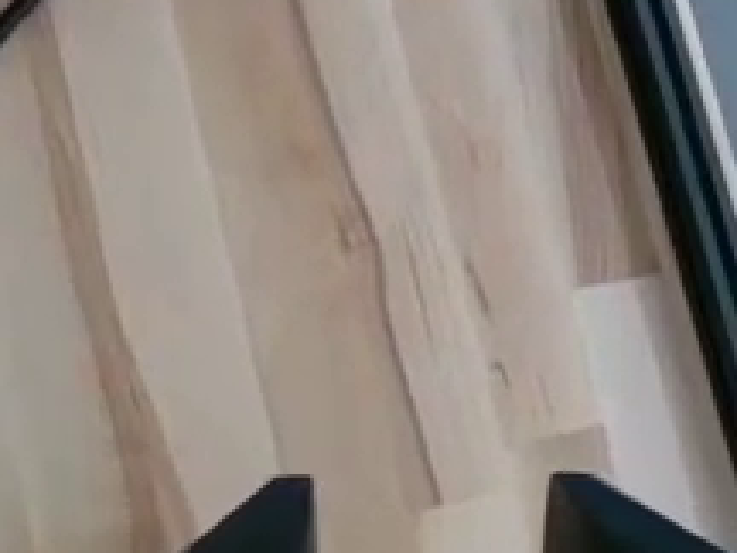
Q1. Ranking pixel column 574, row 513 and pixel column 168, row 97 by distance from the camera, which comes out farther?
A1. Pixel column 168, row 97.

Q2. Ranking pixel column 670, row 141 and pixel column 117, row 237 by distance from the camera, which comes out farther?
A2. Pixel column 670, row 141.

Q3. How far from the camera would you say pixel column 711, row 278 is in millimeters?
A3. 454 mm.

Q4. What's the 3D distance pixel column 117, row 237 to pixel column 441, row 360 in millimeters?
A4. 129 mm.

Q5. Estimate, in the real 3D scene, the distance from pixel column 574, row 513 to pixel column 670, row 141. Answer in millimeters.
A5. 386 mm.

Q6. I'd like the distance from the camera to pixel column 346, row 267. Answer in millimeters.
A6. 421 mm.

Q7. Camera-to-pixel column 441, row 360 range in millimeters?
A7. 424 mm.

